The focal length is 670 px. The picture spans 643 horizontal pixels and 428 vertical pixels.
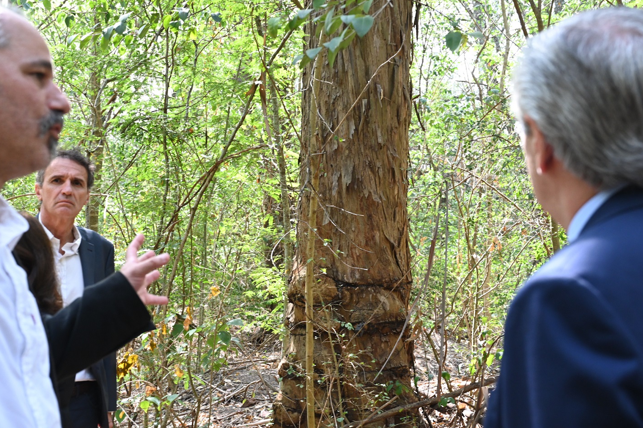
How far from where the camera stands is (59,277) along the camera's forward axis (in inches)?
130

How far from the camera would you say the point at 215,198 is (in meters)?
5.34

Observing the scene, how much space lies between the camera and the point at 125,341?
6.01 ft

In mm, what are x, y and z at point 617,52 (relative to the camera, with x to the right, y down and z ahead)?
(507, -276, 1158)

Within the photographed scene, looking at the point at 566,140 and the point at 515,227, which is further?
the point at 515,227

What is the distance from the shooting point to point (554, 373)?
1059 mm

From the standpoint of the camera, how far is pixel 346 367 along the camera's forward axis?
4180 mm

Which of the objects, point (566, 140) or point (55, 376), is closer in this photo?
point (566, 140)

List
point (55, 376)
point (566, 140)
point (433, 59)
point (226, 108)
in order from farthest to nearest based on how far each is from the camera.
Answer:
point (433, 59) > point (226, 108) > point (55, 376) > point (566, 140)

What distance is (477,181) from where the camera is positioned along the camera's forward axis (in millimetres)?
5098

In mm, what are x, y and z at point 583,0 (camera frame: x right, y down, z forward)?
(3598, -2924, 9301)

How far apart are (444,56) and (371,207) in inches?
217

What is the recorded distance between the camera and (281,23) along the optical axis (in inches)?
98.8

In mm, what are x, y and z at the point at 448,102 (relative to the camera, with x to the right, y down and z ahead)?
(1180, -1032, 6263)

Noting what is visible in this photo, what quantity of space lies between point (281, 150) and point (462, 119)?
2147 millimetres

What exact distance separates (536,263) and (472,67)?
245cm

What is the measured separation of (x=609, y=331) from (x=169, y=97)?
387 centimetres

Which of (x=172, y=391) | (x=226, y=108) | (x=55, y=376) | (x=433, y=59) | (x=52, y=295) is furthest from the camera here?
(x=433, y=59)

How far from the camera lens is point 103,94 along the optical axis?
529 centimetres

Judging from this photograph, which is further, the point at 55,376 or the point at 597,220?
the point at 55,376

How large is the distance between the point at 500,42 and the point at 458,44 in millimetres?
13722

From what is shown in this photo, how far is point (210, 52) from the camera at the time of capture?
5.56m

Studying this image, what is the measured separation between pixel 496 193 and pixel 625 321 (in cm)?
426
